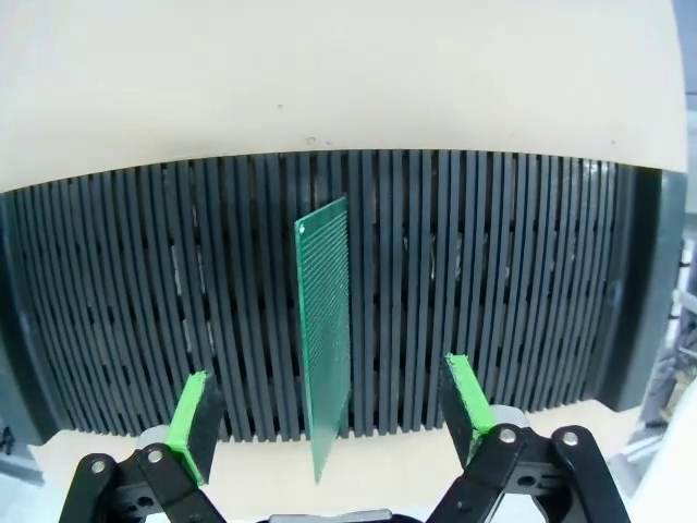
Measure the spot at pixel 536,368 to the BCB at 325,339, straight line. (in metres) 0.159 m
Measure the spot at pixel 232,274 to the spot at pixel 95,497, straight line. (in metres) 0.148 m
Measure the spot at pixel 181,276 to the spot at pixel 563,327, straight line. (in metres) 0.239 m
Measure the spot at pixel 467,219 to the spot at pixel 648,284, straight line. (in metres) 0.139 m
Which would the camera see as farther away: the spot at pixel 181,276 or the BCB at 325,339? the spot at pixel 181,276
Could you check if the spot at pixel 232,274 is closer to the camera than 0.14 m? no
